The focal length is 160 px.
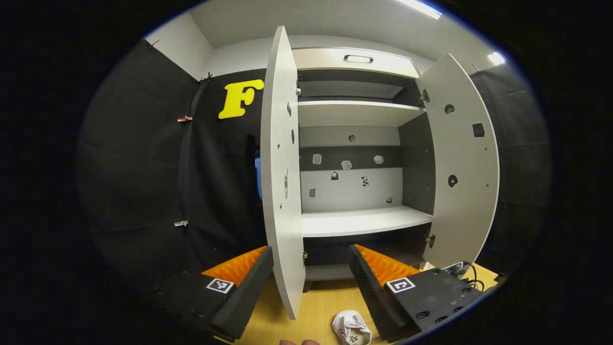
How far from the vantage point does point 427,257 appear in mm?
382

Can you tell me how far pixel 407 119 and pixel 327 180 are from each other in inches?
19.35

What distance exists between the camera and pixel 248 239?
842 millimetres

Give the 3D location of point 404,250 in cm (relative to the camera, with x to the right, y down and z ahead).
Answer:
(41.6, 37.9, 50.7)

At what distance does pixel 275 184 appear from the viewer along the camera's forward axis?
21.6cm

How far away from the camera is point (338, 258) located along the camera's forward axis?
54.7 centimetres

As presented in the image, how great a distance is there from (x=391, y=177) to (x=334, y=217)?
1.191 feet

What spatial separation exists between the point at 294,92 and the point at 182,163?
0.83 metres

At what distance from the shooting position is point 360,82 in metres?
0.55

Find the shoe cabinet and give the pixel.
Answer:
[360, 156]

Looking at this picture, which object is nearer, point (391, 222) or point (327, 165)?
point (391, 222)

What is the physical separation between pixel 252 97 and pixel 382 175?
920mm

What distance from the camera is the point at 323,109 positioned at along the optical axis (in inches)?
20.21

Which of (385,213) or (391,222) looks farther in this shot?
(385,213)

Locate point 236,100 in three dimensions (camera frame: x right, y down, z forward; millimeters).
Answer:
(-452, -528, 861)

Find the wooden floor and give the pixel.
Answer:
(315, 311)

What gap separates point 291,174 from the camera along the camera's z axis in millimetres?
328

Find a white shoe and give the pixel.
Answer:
(353, 331)

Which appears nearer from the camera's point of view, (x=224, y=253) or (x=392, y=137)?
(x=392, y=137)

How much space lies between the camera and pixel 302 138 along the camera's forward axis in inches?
29.21
